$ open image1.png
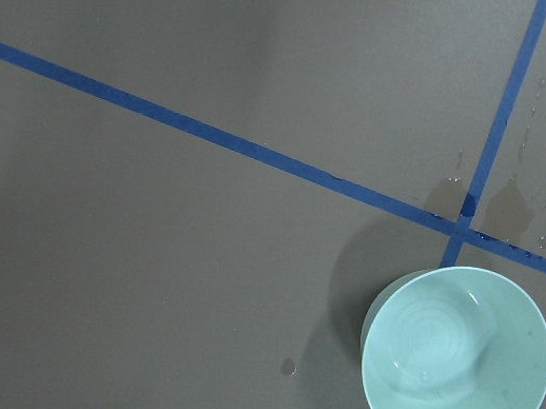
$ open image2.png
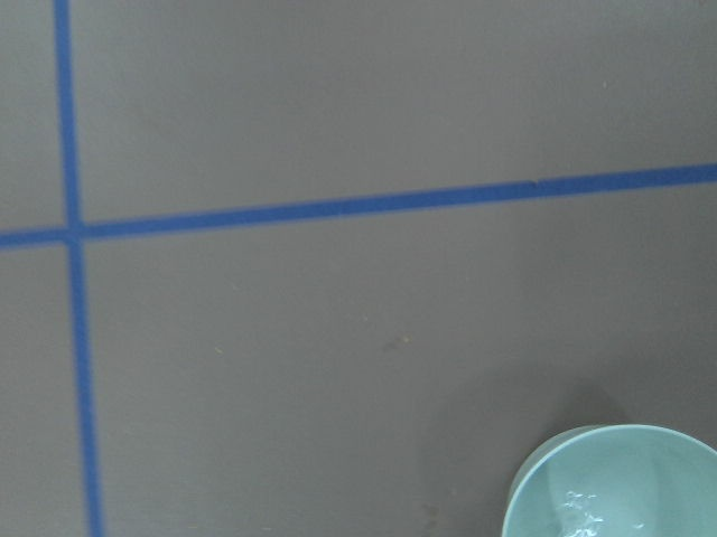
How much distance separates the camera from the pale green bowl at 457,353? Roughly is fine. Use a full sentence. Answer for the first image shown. The pale green bowl at 457,353 has a depth from the camera of 34 cm.
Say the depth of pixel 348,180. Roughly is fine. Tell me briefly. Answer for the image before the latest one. Along the camera's viewing axis, pixel 348,180 is 33 cm out.
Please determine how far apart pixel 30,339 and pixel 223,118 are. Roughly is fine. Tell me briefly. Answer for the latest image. As the crow flies, pixel 30,339 to pixel 223,118 is 16 cm.
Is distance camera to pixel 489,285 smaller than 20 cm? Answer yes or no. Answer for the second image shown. No
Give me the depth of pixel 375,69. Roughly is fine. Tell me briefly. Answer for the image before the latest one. The picture puts pixel 375,69 at a depth of 33 cm.
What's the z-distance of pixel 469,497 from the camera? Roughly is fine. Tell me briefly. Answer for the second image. Along the camera's viewing axis, pixel 469,497 is 27 cm out.
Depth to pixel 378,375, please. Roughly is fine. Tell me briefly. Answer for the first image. The camera sees pixel 378,375 at a depth of 33 cm.
